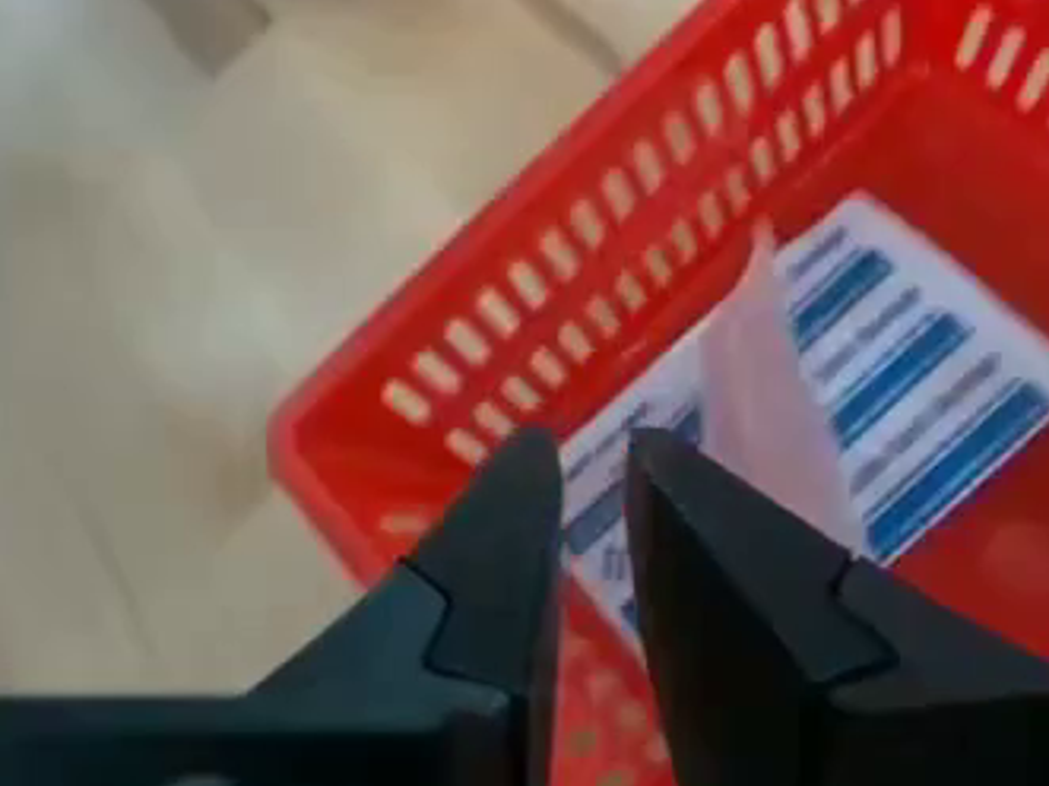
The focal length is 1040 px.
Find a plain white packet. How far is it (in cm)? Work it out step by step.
Pixel: (755, 362)
Opposite edges: (702, 428), (814, 393)
Apparent span = √((814 - 702)² + (428 - 393)²) = 117 px
Physical span ≈ 2.1 cm
Depth = focal length · physical span / apparent span = 1040 · 2.1 / 117 = 18.7 cm
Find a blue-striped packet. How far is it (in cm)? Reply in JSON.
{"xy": [898, 362], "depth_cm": 18.4}
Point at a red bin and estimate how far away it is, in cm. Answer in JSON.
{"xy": [996, 156], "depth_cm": 19.4}
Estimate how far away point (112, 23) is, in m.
0.273
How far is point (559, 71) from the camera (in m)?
0.230
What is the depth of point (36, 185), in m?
0.261
